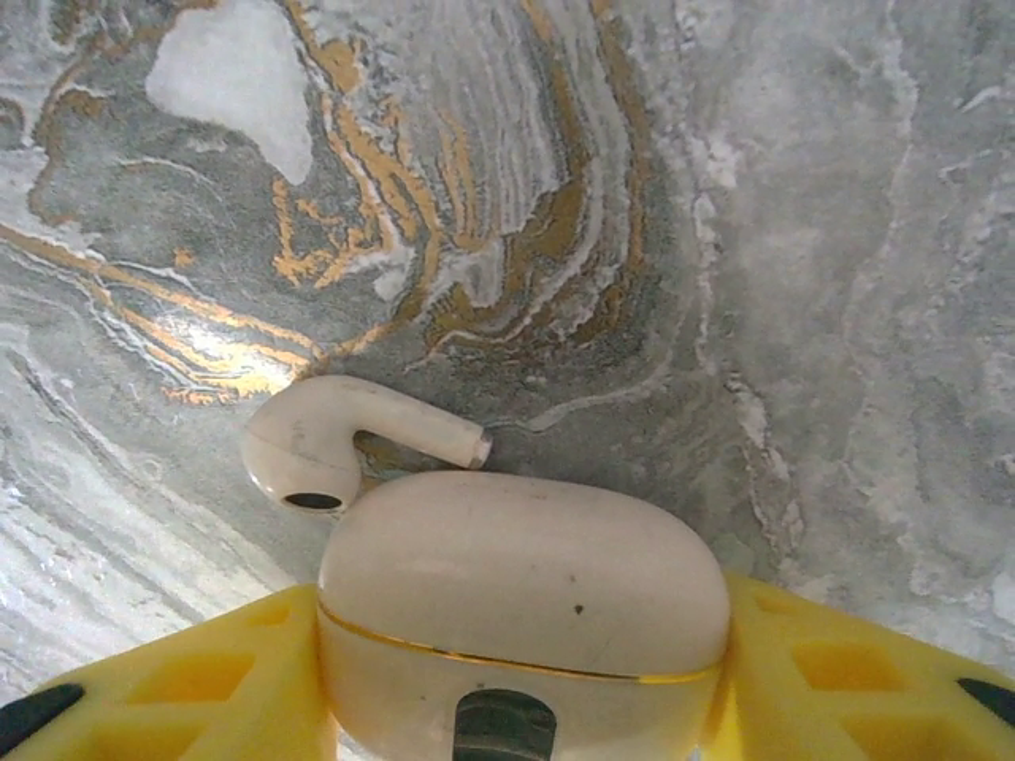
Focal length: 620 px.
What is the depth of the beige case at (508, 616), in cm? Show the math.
Real size ≈ 5.0 cm
Edges: (321, 616), (728, 616)
Size in pixels = 728 - 321 = 407 px
Depth = focal length × real size / size in pixels = 620 × 5.0 / 407 = 7.6 cm
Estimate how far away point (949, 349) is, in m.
0.078
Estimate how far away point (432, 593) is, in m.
0.072
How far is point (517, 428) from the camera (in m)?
0.087
